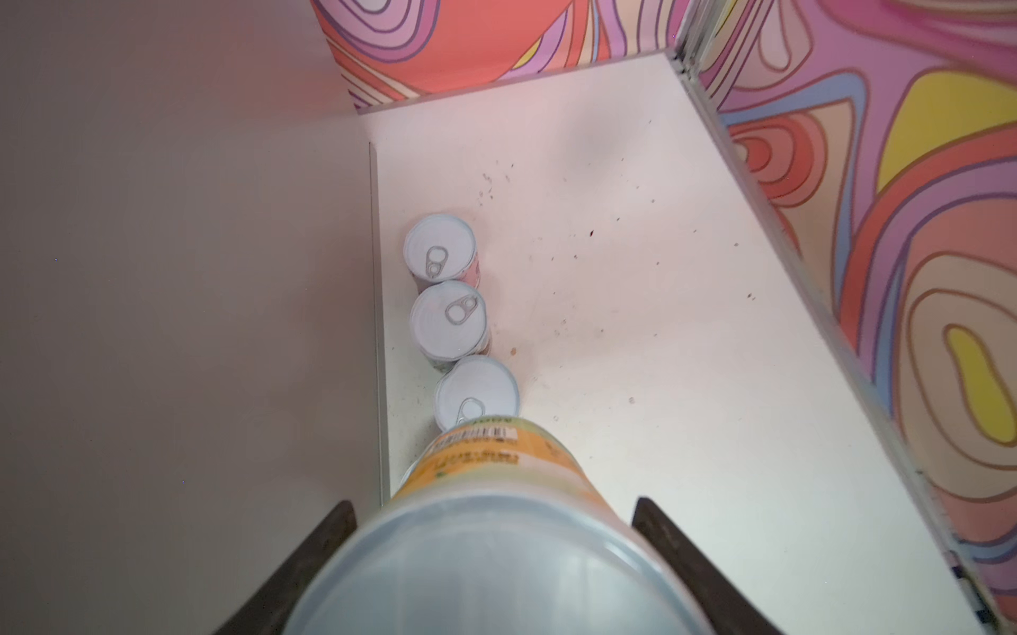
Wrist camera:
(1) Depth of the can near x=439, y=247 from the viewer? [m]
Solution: approximately 0.367 meters
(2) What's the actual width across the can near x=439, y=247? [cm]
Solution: approximately 7.5 centimeters
